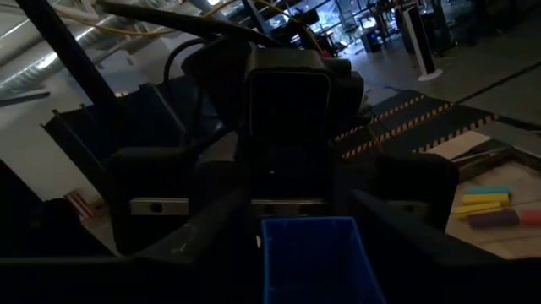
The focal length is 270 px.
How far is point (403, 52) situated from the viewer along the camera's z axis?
4.57m

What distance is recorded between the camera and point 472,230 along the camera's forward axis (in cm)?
52.4

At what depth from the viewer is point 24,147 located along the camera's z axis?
3.88 metres

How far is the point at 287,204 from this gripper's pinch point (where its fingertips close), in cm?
4.3

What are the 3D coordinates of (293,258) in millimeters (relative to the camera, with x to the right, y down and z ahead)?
(7, 36, 94)

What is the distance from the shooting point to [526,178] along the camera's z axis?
1.858 feet

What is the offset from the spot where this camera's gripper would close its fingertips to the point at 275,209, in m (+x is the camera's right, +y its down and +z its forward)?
(-0.009, 0.012, 0.041)

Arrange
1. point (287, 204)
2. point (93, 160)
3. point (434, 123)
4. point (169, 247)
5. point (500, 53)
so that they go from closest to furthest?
point (169, 247) < point (287, 204) < point (434, 123) < point (93, 160) < point (500, 53)

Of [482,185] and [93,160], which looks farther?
[93,160]

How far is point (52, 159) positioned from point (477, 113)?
531.3 centimetres

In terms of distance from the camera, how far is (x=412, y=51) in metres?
3.81

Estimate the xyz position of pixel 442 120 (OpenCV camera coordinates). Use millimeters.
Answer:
(1617, -313, 2605)

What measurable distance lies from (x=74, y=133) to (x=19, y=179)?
0.79 m

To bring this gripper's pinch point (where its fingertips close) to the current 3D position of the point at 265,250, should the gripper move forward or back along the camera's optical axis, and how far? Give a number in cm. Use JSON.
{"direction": "back", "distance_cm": 2.4}

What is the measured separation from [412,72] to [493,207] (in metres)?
3.93

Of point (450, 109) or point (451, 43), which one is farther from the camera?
point (451, 43)

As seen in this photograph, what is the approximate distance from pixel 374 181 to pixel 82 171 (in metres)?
3.76

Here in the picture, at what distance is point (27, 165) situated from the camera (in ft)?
12.70

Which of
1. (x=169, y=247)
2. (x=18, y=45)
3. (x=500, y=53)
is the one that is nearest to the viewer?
(x=169, y=247)

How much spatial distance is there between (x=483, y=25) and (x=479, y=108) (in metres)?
2.31

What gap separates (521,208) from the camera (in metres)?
0.52

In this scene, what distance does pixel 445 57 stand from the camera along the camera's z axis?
3943mm

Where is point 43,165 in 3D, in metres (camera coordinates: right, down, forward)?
(-3.324, 0.186, 3.940)

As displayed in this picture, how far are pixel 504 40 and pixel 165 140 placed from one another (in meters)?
4.59

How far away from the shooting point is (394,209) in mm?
85

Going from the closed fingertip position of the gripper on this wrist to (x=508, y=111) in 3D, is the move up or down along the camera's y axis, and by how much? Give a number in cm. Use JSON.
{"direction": "up", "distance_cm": 36.8}

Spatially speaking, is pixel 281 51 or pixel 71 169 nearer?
pixel 281 51
